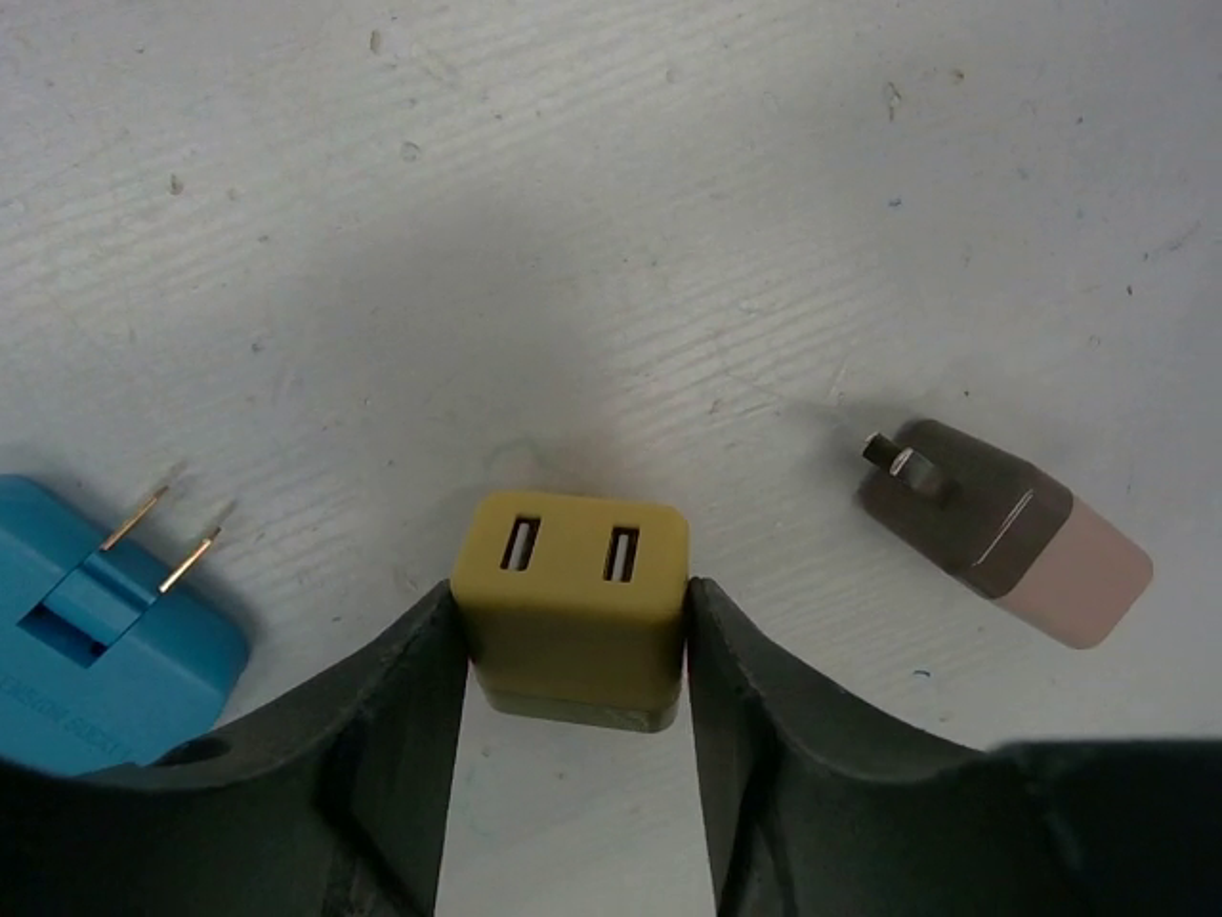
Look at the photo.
range the small yellow plug adapter near (571, 574) to the light blue plug near (96, 640) ... 9.6 cm
true width of the small yellow plug adapter ... 4.0 cm
camera-to-small yellow plug adapter distance ... 13.0 cm
